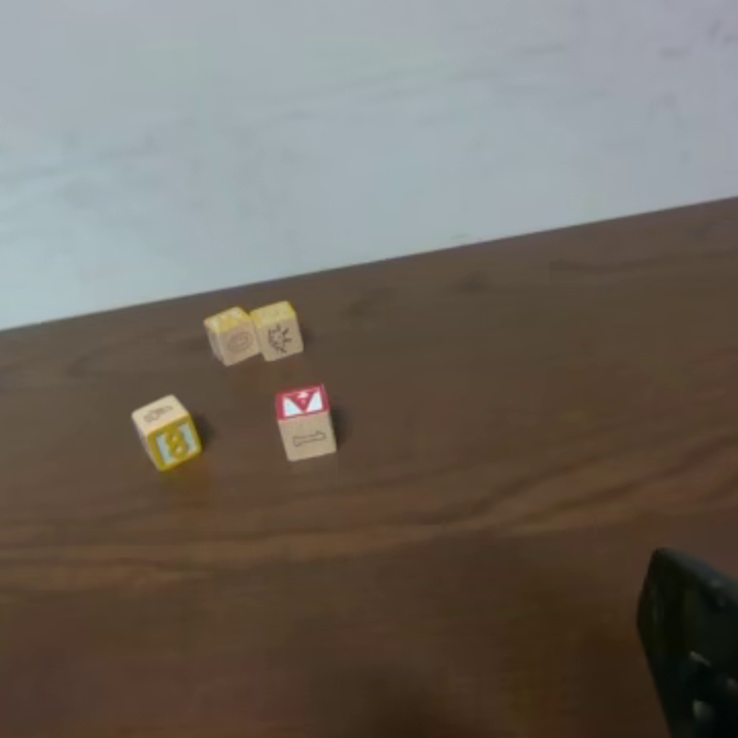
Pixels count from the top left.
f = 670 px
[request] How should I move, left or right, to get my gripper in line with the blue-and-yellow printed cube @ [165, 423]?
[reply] left
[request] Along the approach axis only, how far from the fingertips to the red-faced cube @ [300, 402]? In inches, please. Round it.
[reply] 10
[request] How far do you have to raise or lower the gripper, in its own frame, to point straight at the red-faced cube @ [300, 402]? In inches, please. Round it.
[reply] down 4
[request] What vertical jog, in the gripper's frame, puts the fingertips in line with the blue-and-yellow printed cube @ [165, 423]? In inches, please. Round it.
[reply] down 5
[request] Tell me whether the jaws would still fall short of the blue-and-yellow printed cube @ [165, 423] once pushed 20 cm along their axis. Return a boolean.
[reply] True
